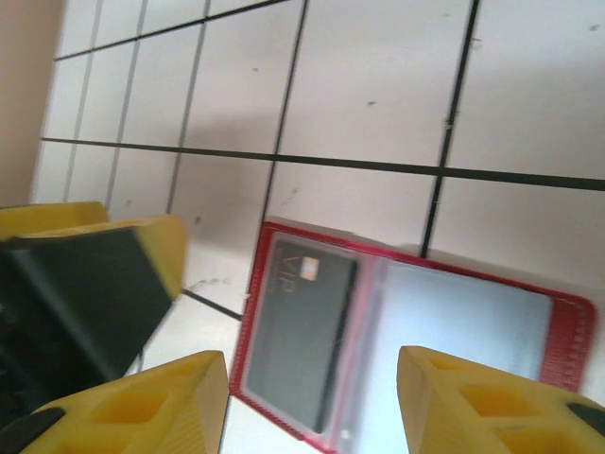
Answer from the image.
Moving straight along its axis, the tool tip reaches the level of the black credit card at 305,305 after 3.6 in.
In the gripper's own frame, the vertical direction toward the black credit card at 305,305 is down.
